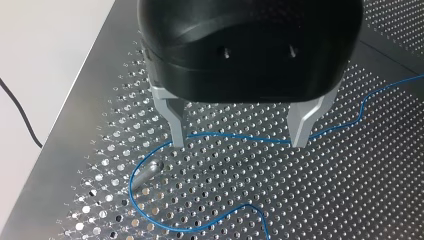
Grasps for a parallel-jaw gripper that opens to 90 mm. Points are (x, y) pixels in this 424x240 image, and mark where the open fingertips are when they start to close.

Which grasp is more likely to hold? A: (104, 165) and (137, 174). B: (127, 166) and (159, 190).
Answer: B

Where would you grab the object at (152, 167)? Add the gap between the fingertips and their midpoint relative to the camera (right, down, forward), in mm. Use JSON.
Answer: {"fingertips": [[128, 152], [174, 175]], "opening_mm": 48, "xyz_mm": [-58, 32, 281]}

